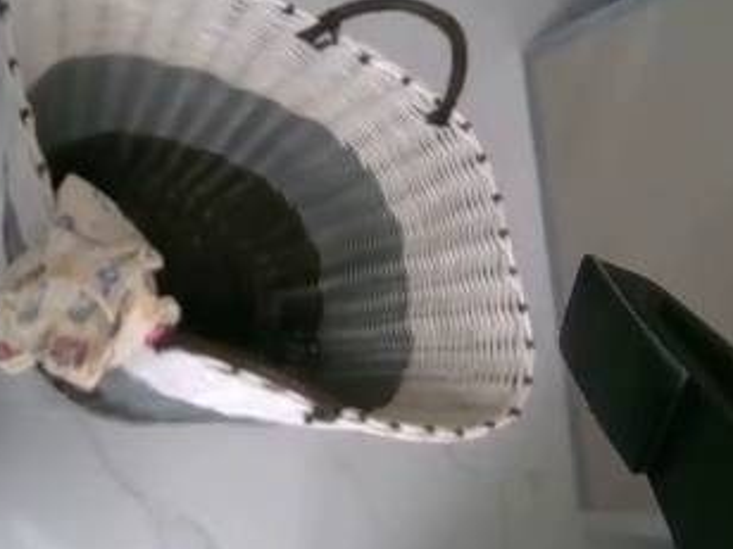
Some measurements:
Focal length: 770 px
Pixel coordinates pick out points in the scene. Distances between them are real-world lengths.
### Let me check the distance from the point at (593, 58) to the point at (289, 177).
approx. 66.5 centimeters

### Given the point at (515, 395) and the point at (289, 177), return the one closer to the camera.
the point at (515, 395)

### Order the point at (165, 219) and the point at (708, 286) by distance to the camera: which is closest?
the point at (165, 219)

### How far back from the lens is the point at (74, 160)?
approx. 81.6 centimeters

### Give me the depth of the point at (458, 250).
approx. 76.0 centimeters

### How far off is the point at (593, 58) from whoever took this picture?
approx. 132.6 centimeters

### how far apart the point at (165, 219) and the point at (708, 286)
approx. 75.6 centimeters

